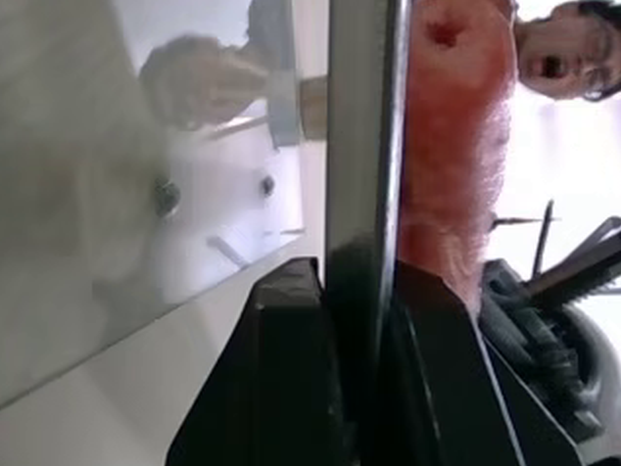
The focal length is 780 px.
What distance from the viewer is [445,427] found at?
6.4 centimetres

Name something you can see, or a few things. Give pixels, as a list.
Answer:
- person (576, 49)

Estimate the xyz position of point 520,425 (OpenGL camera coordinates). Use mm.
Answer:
(18, -17, -68)

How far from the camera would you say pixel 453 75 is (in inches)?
4.16

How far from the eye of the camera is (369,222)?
7.3 cm

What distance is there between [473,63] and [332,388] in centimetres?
5.8

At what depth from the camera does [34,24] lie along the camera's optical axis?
0.144m

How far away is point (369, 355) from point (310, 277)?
0.012m

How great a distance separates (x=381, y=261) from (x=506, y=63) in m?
0.049

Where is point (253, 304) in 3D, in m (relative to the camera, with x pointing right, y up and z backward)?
(-0.006, -0.007, -0.076)

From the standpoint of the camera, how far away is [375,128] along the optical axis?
7.0 centimetres

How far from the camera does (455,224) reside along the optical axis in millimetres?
110

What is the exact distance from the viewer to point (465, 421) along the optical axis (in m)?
0.065

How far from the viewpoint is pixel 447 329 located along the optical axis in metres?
0.073
